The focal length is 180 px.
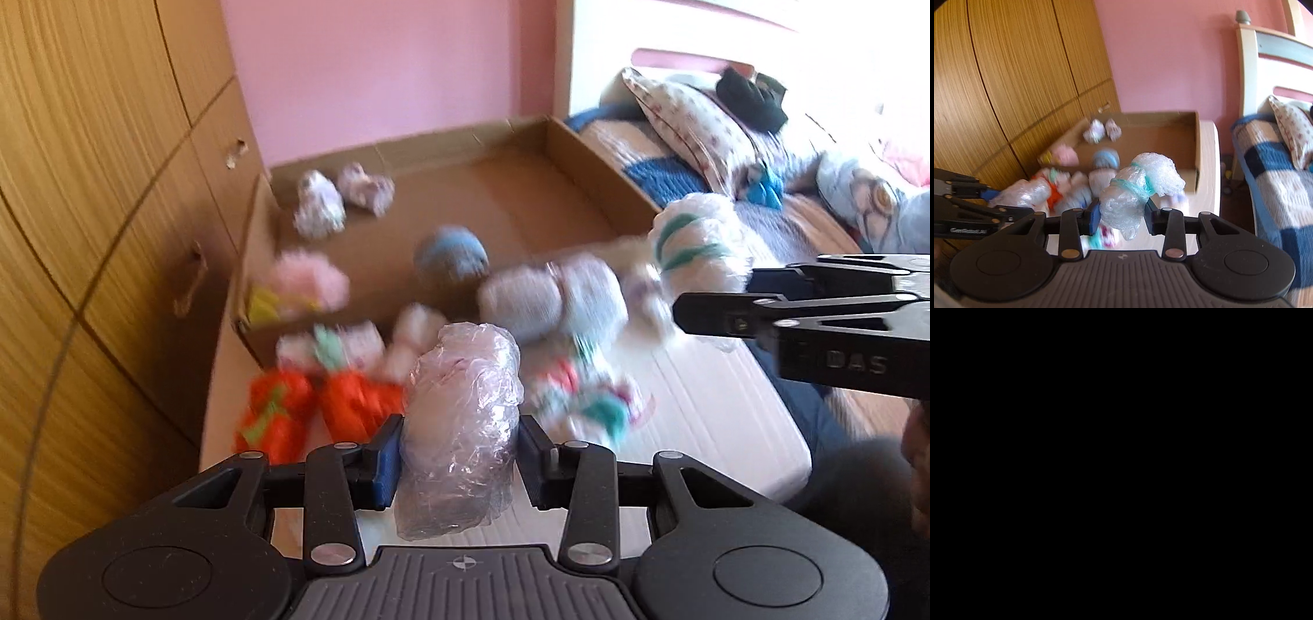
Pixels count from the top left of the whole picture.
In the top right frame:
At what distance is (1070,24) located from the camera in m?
0.499

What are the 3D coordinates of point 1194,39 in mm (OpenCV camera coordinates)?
(293, -511, 558)

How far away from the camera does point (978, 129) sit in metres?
0.310

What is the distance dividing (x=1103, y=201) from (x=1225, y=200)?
828mm

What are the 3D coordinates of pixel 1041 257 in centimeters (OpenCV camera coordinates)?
(-2.9, 3.4, 5.1)

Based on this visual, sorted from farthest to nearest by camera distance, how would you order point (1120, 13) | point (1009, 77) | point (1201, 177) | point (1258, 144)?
1. point (1120, 13)
2. point (1258, 144)
3. point (1009, 77)
4. point (1201, 177)

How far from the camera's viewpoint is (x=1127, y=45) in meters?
0.679

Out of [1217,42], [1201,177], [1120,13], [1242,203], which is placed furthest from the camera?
[1242,203]

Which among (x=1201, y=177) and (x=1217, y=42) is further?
(x=1217, y=42)

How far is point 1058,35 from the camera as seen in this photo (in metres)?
0.468

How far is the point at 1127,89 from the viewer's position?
0.833 metres

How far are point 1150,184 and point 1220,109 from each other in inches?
29.99

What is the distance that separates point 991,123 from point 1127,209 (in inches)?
16.52

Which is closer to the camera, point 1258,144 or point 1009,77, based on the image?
point 1009,77

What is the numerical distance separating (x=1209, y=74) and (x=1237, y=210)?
24.93 inches

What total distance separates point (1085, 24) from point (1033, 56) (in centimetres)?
33.7

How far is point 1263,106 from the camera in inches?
20.83

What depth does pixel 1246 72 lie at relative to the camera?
18.89 inches

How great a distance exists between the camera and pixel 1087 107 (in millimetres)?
689

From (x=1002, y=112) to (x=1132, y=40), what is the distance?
62.1 cm

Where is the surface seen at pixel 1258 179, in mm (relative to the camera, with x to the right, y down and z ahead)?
(370, 47, 377)

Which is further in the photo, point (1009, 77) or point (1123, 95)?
point (1123, 95)

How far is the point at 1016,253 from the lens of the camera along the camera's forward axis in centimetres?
5.0
